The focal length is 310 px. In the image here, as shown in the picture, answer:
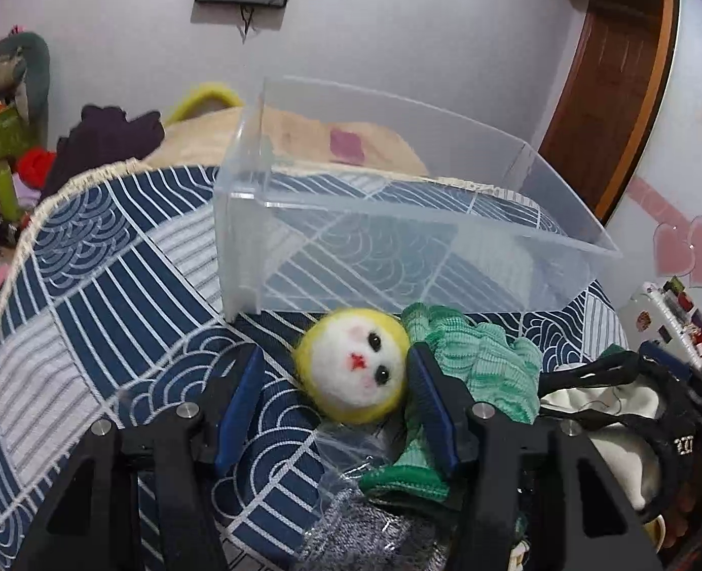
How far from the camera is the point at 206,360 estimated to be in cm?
12.7

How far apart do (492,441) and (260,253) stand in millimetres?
99

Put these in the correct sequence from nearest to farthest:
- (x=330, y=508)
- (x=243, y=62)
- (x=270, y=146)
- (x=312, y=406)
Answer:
(x=330, y=508) → (x=312, y=406) → (x=270, y=146) → (x=243, y=62)

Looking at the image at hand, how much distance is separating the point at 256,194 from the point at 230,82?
1454mm

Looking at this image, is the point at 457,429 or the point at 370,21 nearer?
the point at 457,429

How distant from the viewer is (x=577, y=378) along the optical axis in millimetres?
119

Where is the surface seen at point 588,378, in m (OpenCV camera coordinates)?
(0.117, 0.047, 0.115)

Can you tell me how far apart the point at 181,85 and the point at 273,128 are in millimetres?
1331

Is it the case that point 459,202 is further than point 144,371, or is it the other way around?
point 459,202

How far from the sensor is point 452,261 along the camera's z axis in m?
0.135

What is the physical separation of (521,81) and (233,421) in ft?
7.445

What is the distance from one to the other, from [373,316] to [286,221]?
0.049 meters

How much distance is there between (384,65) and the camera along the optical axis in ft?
4.162

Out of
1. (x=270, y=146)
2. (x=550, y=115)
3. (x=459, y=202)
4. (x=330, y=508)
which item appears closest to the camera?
(x=330, y=508)

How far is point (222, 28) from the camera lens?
3.004ft

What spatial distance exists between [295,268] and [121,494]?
0.102m

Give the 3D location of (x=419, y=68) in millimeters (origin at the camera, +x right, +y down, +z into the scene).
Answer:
(374, -1125, 1319)

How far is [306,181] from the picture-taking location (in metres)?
0.227

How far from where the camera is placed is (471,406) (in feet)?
0.260

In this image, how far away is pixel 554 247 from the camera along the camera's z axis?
13.7 cm

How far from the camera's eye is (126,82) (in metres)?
0.908

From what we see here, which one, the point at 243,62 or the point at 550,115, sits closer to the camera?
the point at 243,62

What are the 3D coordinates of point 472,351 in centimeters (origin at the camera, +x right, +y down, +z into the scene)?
(5.0, 2.7, 12.0)
